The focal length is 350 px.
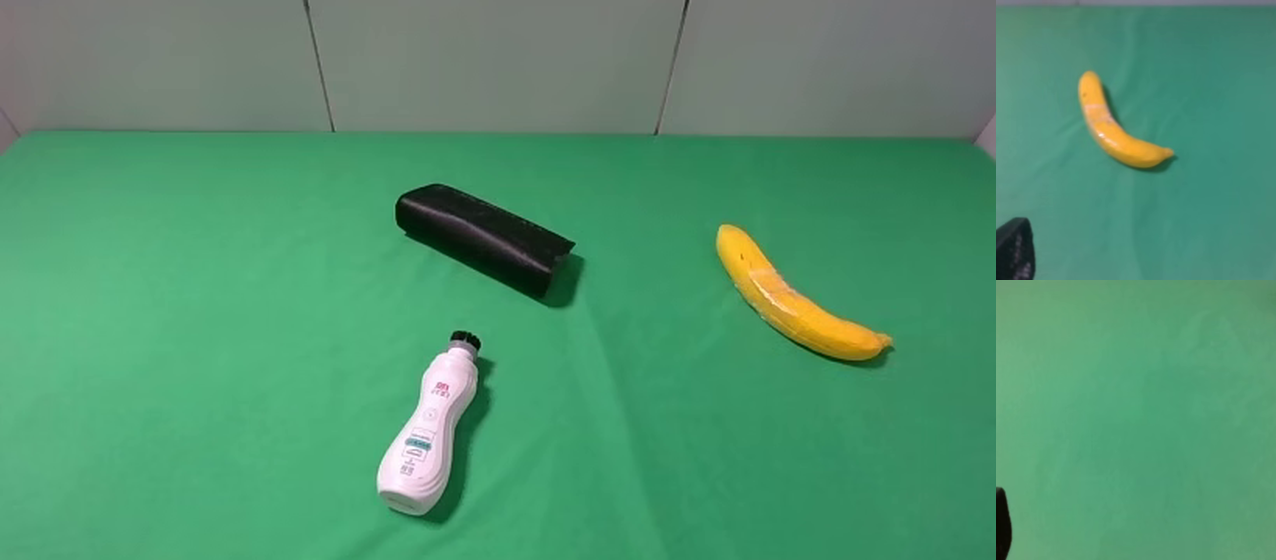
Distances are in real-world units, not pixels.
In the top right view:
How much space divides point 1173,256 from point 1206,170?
0.123 metres

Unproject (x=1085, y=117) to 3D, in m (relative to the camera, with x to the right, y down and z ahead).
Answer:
(-0.068, -0.030, 0.487)

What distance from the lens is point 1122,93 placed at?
1.773 feet

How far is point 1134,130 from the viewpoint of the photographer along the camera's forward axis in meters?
0.499

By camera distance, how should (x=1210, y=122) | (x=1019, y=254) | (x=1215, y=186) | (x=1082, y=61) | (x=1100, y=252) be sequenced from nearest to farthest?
(x=1019, y=254) → (x=1100, y=252) → (x=1215, y=186) → (x=1210, y=122) → (x=1082, y=61)

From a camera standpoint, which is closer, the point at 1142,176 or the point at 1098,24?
the point at 1142,176

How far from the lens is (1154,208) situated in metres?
0.428

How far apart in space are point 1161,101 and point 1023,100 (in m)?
0.200

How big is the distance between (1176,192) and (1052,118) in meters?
0.205

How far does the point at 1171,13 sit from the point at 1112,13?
4.29 inches

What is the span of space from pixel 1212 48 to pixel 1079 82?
235 mm

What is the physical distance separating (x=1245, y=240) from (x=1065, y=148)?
25.6 centimetres

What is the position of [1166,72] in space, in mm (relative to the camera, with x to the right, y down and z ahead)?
(48, -108, 570)

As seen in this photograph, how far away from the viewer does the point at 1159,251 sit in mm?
398

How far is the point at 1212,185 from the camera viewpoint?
17.65 inches

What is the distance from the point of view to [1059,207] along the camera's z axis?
42.9cm

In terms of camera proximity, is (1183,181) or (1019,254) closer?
(1019,254)

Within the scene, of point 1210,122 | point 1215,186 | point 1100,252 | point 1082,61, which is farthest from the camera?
point 1082,61

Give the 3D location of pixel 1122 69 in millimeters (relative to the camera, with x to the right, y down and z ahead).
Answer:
(-22, -114, 572)

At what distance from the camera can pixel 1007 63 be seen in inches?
22.63

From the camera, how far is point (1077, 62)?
580mm

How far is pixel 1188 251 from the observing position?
0.398m

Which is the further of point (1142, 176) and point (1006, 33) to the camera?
point (1006, 33)
